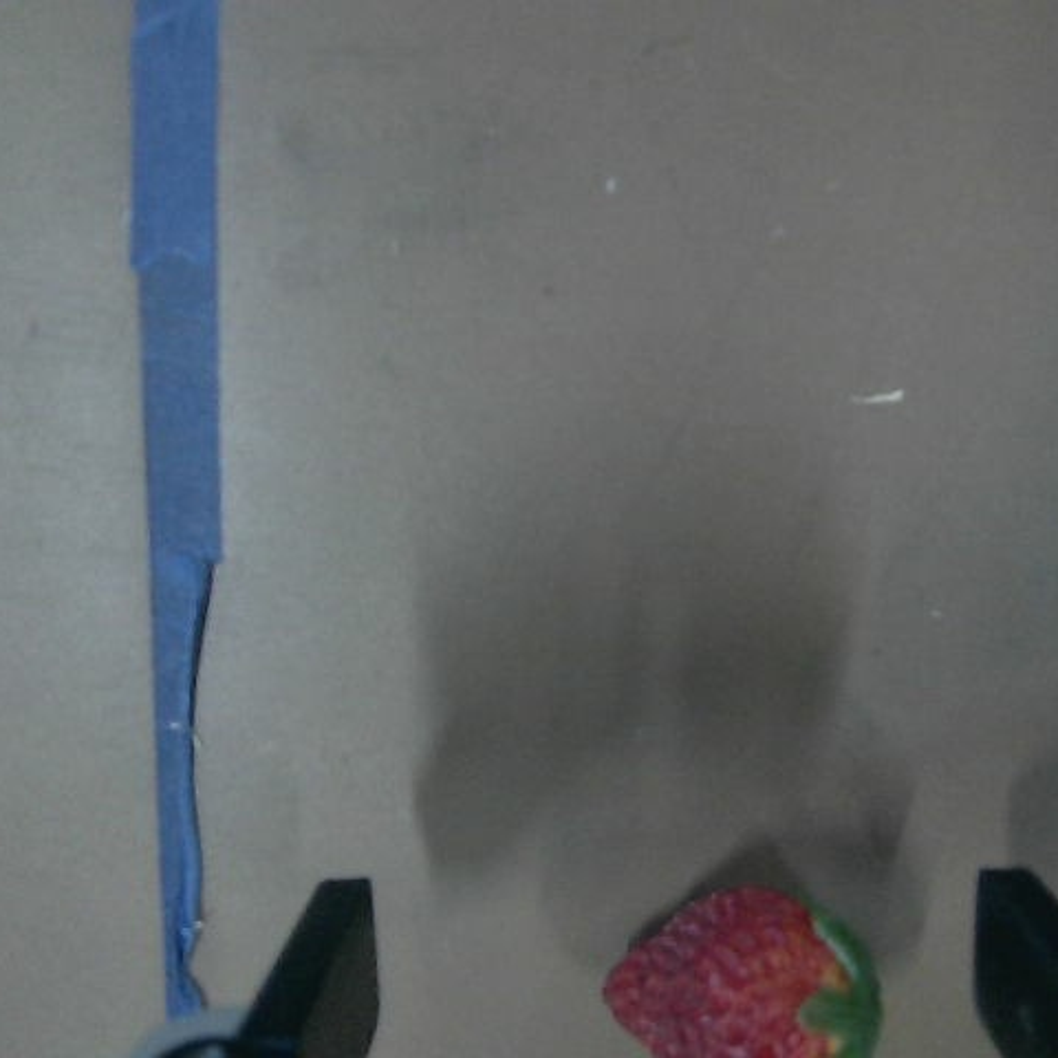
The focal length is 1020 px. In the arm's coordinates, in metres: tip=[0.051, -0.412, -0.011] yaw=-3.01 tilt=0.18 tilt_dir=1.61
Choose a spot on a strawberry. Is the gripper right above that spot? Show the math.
Strawberry: pixel (752, 975)
Spot straight below the gripper: (669, 901)
Error right in the image ≈ 0.010 m
Error up in the image ≈ 0.005 m, ignoring height (the point only appears below the landing spot because of the viewpoint)
Image right, in the arm's axes = (cos(yaw), sin(yaw)) = (cos(-3.01), sin(-3.01)) = (-0.991, -0.131)
Image up, in the arm's axes = (-sin(yaw), cos(yaw)) = (0.131, -0.991)
Move = error right × image right + error up × image up = 0.010 × (-0.991, -0.131) + 0.005 × (0.131, -0.991) = (-0.009, -0.006) m
Target = tip + move = (0.051, -0.412) + (-0.009, -0.006) = (0.042, -0.418) m
Distance to move = √((-0.009)² + (-0.006)²) = 0.011 m
Lined up (within 0.02 m)? 0.011 < 0.02, so yes
